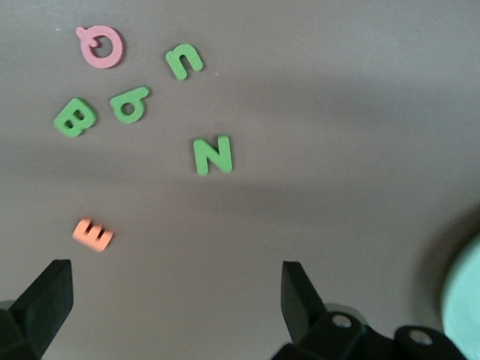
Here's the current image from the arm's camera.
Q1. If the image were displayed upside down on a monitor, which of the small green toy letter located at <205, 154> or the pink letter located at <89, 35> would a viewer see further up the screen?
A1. the small green toy letter

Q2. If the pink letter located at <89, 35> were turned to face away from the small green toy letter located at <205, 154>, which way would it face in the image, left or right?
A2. left

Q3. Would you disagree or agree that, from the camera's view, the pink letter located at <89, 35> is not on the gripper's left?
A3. disagree

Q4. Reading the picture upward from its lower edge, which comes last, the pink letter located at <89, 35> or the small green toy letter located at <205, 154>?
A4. the pink letter

